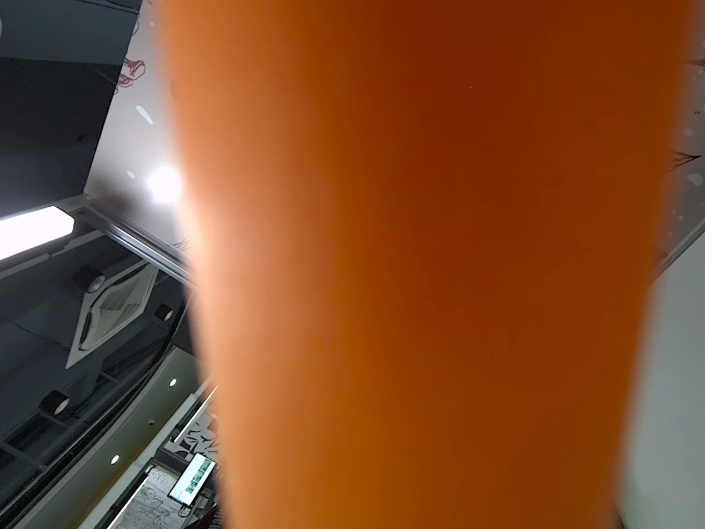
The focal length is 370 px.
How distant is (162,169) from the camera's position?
77.2cm

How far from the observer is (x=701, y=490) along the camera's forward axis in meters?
0.355

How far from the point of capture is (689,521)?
354 millimetres

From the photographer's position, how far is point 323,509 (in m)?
0.082

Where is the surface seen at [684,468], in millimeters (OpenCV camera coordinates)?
(372, 214, 380)

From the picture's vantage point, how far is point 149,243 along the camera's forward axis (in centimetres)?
82.5

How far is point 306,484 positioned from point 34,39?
2873 mm

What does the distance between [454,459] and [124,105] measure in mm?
849

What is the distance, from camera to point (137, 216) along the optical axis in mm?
826

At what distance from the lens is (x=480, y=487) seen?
7.5cm

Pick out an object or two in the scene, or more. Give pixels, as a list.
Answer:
- paper (417, 267)

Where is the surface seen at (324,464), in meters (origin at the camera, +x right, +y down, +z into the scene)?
(-0.005, 0.038, 0.080)

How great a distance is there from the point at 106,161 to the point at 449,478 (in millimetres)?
897

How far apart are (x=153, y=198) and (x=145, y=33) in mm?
278

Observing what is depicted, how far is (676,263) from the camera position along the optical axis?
0.523m
